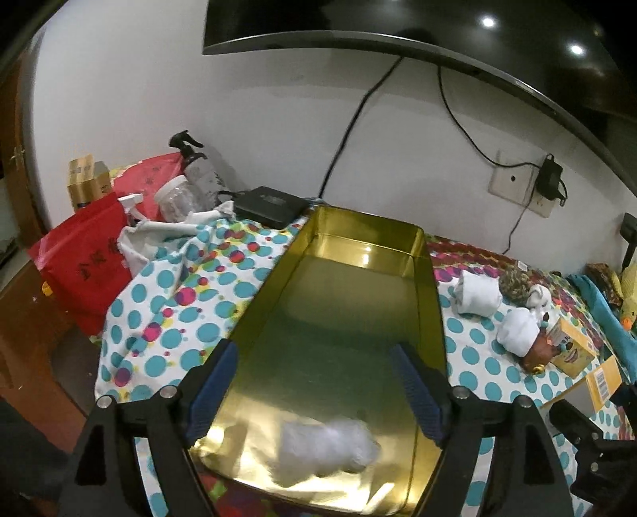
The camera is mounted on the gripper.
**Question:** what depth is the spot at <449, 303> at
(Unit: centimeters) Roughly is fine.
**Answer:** Its depth is about 28 cm.

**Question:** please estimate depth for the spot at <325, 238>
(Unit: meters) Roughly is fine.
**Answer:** Estimated at 0.36 m.

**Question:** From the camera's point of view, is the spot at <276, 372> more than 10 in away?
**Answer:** no

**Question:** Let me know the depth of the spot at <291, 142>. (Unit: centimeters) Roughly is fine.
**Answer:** Maybe 40 cm.

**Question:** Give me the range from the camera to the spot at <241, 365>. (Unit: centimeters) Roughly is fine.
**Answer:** About 19 cm.

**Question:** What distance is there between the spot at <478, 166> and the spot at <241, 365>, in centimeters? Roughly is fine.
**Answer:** I'd say 46 cm.

